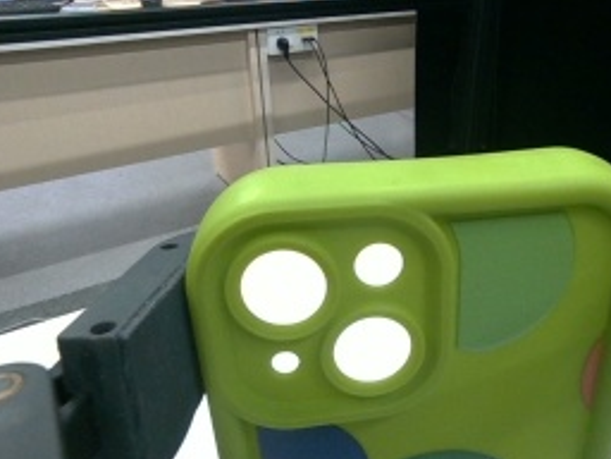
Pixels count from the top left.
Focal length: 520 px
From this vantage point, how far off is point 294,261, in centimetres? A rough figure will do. 8 centimetres
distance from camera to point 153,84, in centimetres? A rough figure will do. 157 centimetres
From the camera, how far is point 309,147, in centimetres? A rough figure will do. 232 centimetres
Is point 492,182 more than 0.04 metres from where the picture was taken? Yes
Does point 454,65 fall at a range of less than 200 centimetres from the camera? Yes
